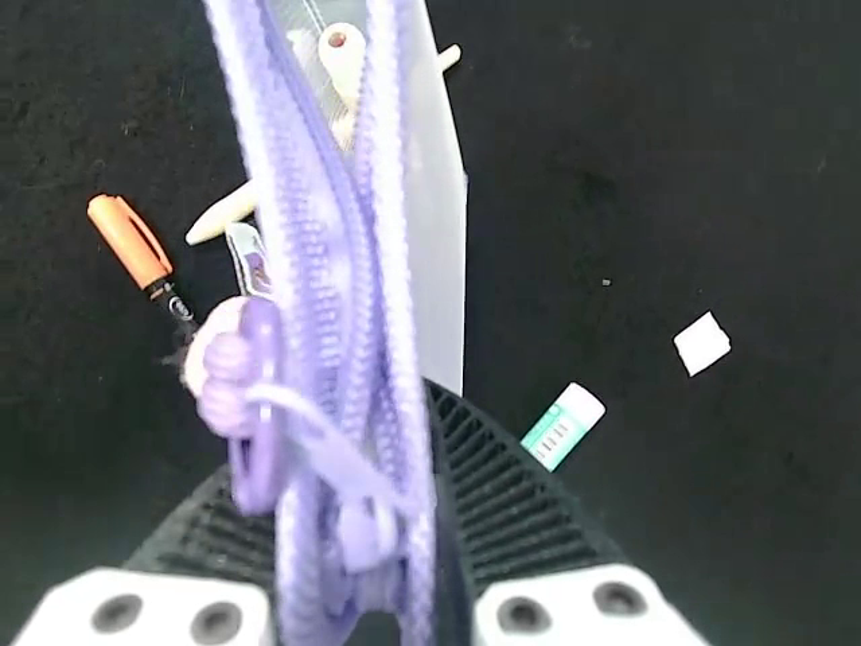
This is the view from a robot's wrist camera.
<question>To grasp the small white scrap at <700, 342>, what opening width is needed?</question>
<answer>Roughly 24 mm</answer>
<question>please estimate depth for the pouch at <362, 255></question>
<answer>Roughly 102 mm</answer>
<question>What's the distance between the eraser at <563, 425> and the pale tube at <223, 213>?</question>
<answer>Roughly 180 mm</answer>
